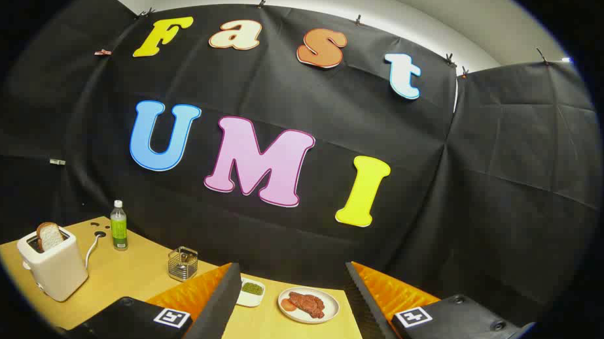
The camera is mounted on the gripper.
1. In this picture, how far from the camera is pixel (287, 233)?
Approximately 29.7 in
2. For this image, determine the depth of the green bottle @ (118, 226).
Approximately 20.1 in
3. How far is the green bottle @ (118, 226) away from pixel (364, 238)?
Approximately 36.8 in
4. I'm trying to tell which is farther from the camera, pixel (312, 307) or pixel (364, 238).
Pixel (364, 238)
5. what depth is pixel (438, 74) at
Approximately 32.0 in
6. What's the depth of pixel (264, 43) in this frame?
Approximately 28.9 in
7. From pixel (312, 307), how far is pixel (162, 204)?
Approximately 27.3 in
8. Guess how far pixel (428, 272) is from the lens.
Approximately 27.7 in
